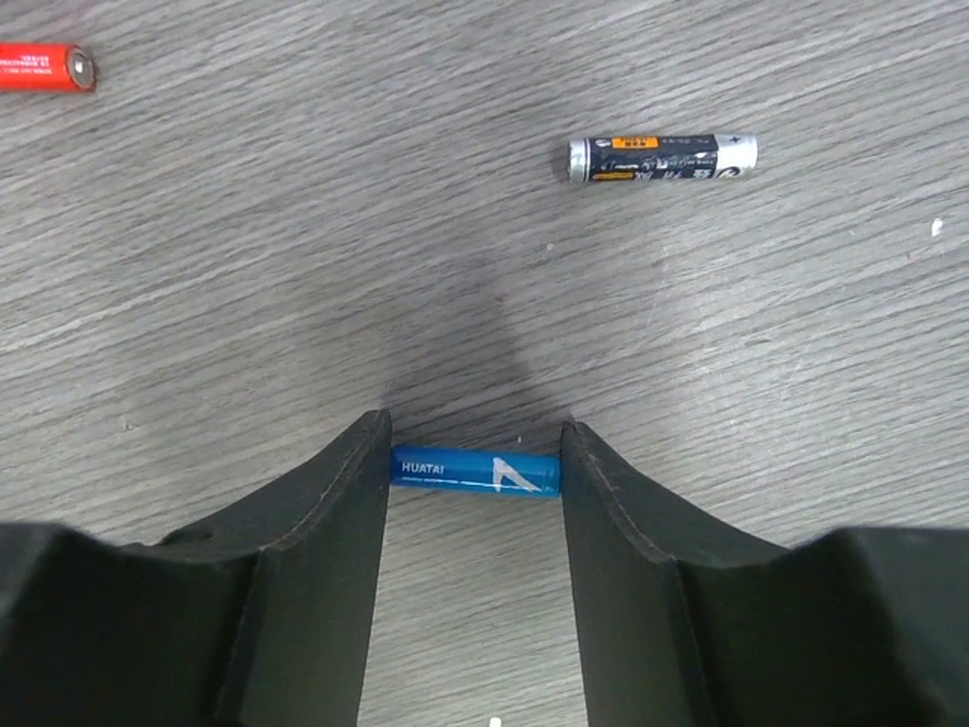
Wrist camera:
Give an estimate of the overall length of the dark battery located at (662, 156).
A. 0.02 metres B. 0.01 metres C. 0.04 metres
C
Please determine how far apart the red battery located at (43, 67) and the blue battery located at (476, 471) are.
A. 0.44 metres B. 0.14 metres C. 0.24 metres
B
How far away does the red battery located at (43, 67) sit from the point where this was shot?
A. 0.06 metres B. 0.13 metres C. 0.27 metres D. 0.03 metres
B
